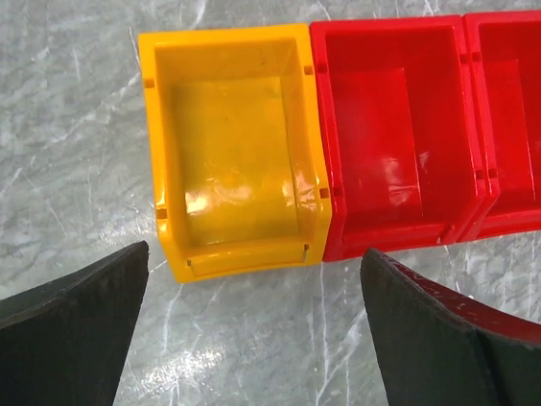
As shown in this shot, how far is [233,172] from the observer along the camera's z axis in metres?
0.336

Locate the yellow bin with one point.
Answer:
(226, 36)

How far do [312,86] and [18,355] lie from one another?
241 millimetres

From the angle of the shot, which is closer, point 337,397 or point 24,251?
point 24,251

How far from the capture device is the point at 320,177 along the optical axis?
0.267 m

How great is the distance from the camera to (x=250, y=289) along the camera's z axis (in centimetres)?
33.6

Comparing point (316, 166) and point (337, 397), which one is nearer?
point (316, 166)

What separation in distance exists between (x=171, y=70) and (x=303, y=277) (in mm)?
210

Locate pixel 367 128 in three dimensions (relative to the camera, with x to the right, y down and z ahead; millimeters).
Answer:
(91, -70, 354)

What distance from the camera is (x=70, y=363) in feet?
0.299

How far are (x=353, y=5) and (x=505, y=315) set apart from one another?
1.142ft

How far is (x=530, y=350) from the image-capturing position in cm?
5.3

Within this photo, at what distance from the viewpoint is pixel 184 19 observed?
1.109ft

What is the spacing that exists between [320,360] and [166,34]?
0.297 meters

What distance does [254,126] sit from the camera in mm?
340

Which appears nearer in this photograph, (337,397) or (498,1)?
(337,397)

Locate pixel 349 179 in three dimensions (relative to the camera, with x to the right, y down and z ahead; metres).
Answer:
(0.073, -0.022, 0.349)

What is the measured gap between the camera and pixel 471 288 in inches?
14.26
